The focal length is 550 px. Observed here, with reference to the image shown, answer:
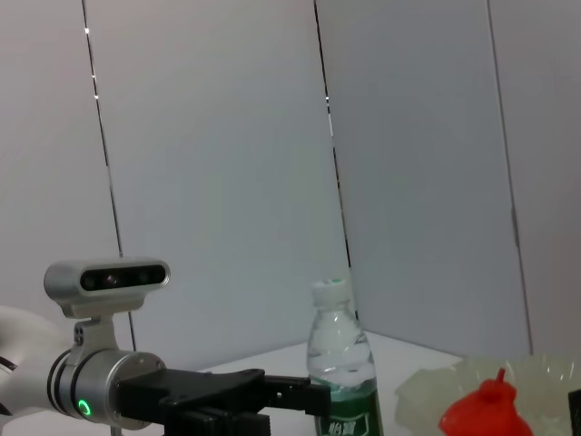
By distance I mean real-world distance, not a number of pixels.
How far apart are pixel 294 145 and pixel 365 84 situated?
0.173 meters

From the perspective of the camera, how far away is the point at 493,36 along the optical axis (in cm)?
67.2

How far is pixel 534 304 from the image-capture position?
679 mm

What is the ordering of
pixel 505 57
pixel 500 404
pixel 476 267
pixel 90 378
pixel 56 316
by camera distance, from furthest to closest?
pixel 56 316
pixel 476 267
pixel 505 57
pixel 500 404
pixel 90 378

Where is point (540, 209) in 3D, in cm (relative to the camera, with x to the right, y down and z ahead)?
(28.5, -1.2, 64.7)

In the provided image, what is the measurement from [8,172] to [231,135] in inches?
13.81

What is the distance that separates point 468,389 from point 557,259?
7.33 inches

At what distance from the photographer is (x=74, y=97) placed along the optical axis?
0.856 m

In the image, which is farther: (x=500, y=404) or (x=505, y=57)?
(x=505, y=57)

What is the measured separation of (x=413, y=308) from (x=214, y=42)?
0.559 meters

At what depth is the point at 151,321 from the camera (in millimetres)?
912

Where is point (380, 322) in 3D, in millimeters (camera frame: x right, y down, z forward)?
(152, 186, 996)

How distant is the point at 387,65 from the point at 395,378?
47.1 cm

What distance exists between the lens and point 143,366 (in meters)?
0.406

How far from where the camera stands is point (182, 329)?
93.3cm

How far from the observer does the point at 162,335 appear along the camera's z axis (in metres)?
0.920

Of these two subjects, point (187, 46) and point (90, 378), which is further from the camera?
point (187, 46)

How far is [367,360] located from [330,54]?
0.668 metres

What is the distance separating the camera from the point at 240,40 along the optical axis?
3.158 ft

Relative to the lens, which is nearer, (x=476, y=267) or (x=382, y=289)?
(x=476, y=267)

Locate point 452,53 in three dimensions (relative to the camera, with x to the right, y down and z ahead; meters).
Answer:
(0.207, -0.221, 0.735)

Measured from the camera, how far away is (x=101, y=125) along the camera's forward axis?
2.862ft

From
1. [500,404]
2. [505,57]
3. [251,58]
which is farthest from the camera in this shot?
[251,58]
